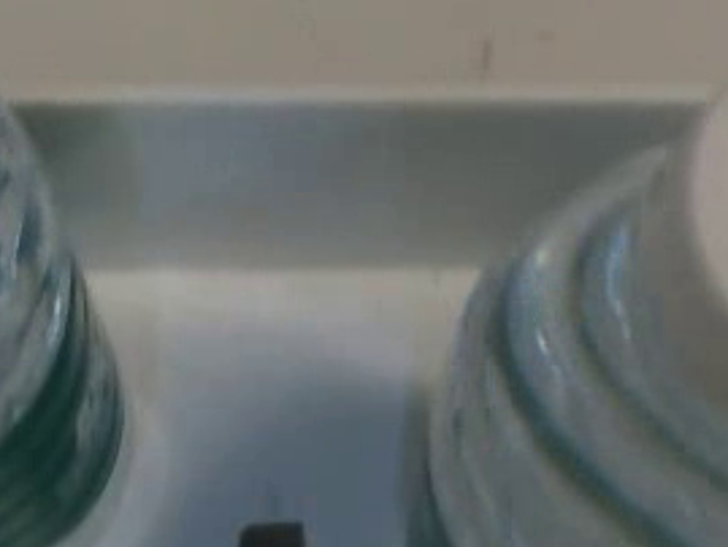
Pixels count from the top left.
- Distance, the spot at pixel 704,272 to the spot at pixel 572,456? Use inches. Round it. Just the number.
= 2
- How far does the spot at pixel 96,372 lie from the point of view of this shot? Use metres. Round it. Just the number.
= 0.25
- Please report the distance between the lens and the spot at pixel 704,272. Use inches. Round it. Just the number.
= 5
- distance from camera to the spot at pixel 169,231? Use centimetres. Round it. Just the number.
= 31
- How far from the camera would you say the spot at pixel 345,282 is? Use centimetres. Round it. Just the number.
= 33
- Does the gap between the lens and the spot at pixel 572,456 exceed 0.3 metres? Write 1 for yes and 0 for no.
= 0
